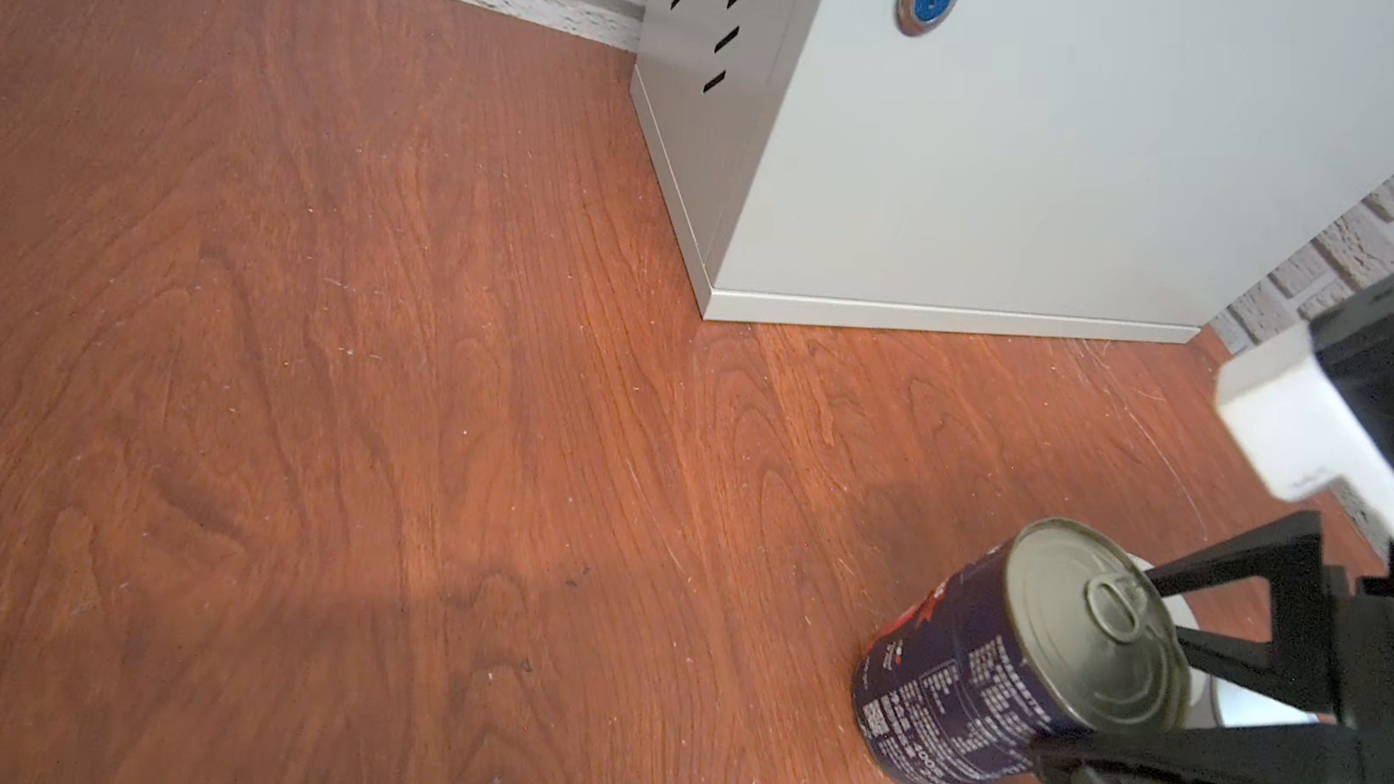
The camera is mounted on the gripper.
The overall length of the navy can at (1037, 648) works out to 5.0 in.
